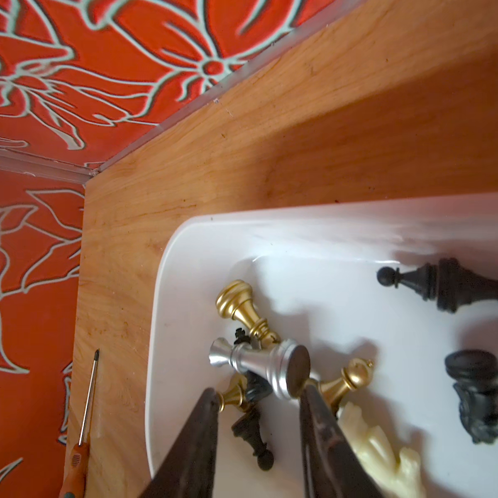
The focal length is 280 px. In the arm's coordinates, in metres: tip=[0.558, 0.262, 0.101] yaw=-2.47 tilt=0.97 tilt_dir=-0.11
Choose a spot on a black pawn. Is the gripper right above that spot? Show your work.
Black pawn: pixel (245, 429)
Spot straight below the gripper: (355, 368)
Error right in the picture ~ -0.081 m
Error up in the picture ~ -0.051 m
Picture right, in the arm's axes = (cos(yaw), sin(yaw)) = (cos(-2.47), sin(-2.47)) = (-0.783, -0.622)
Picture up, in the arm's axes = (-sin(yaw), cos(yaw)) = (0.622, -0.783)
Move = error right * picture right + error up * picture up = -0.081 * (-0.783, -0.622) + (-0.051) * (0.622, -0.783) = (0.032, 0.090) m
Target = tip + move = (0.558, 0.262) + (0.032, 0.090) = (0.590, 0.352) m
Length of the move = sqrt(0.032**2 + 0.090**2) = 0.096 m
Lined up (within 0.02 m)? 0.096 >= 0.02, so no
